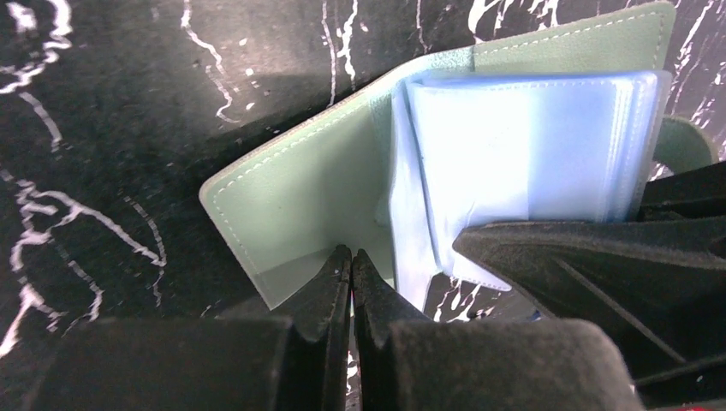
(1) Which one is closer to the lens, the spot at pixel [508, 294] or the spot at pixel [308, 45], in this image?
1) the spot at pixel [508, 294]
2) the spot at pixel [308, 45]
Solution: 2) the spot at pixel [308, 45]
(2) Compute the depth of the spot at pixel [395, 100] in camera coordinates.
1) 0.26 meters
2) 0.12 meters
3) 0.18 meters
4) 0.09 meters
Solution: 2) 0.12 meters
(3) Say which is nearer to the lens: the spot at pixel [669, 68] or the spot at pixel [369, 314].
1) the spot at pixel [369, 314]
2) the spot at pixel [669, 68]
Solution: 1) the spot at pixel [369, 314]
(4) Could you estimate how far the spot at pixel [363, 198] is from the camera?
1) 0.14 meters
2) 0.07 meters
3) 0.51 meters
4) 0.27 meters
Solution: 1) 0.14 meters
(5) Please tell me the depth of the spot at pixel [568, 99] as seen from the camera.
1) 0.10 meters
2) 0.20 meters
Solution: 1) 0.10 meters
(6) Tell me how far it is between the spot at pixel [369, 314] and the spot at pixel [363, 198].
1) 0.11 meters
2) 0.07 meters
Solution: 2) 0.07 meters
